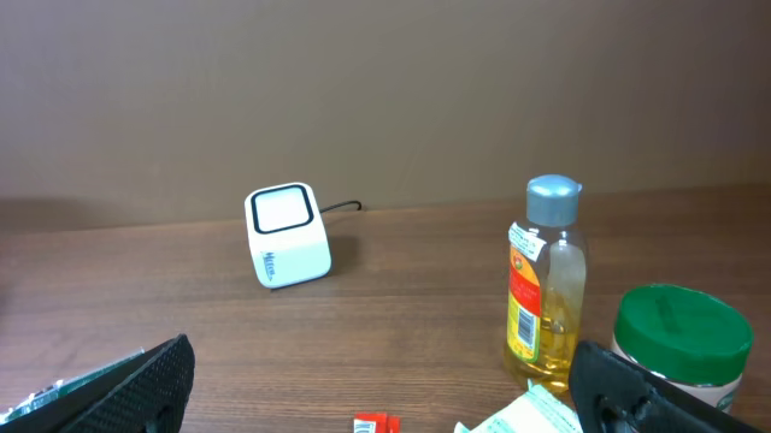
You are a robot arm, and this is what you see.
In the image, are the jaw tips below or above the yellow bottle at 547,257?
Below
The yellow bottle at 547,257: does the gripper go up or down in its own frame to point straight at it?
Down
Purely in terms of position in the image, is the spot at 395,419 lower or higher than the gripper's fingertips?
Lower
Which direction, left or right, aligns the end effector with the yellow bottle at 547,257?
Right
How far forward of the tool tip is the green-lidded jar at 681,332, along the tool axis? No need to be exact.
Approximately 98 mm
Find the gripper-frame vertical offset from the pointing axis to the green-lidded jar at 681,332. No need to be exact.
Down 78 mm
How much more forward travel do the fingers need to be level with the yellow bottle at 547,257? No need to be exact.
Approximately 154 mm
